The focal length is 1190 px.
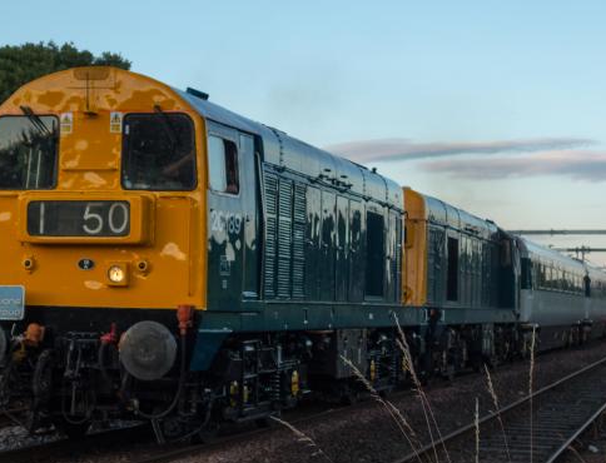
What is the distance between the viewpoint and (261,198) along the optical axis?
13.6 meters

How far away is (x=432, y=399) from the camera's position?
64.6ft

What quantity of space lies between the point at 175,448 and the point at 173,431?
0.19 metres

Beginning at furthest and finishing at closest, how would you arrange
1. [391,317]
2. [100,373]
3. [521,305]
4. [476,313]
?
[521,305]
[476,313]
[391,317]
[100,373]

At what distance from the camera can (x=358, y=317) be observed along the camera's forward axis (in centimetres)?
1752

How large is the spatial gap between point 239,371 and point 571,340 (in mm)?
36788

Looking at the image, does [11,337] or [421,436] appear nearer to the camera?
[11,337]

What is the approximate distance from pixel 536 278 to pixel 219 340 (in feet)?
80.5

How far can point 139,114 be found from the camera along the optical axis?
1223 cm

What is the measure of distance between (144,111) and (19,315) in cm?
243

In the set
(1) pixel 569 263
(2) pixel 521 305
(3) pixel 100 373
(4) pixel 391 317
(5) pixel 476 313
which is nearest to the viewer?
(3) pixel 100 373

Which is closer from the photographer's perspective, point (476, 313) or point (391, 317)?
point (391, 317)

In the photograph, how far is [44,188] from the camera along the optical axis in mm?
12275

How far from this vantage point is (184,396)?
1191 cm

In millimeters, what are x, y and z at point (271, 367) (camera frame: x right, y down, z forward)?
(-381, 1614, 14194)

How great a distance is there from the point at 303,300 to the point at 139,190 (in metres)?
3.75

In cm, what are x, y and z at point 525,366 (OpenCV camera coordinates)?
(583, 353, 3153)

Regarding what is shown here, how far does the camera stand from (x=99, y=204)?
11.9m

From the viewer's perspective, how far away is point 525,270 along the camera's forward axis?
107ft

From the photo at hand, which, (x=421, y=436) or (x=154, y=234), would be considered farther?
(x=421, y=436)

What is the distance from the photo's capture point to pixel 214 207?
1212cm

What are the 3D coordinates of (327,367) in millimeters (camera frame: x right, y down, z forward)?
(337, 1886, 16614)

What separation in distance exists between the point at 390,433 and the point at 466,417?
2872 millimetres
